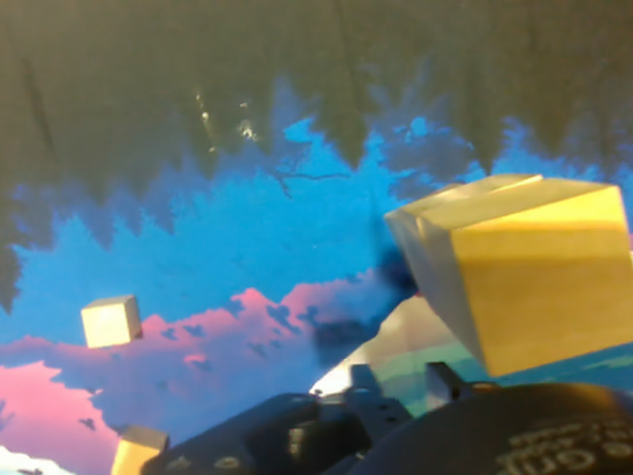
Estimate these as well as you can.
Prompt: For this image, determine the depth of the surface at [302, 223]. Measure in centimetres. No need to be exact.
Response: 45 centimetres

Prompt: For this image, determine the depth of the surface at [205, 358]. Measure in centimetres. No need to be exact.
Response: 45 centimetres

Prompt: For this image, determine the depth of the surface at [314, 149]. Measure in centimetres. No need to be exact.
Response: 44 centimetres

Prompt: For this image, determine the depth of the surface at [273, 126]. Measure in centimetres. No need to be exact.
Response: 44 centimetres

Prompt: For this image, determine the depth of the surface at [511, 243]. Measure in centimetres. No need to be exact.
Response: 21 centimetres

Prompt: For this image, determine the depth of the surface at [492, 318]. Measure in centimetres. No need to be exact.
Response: 22 centimetres

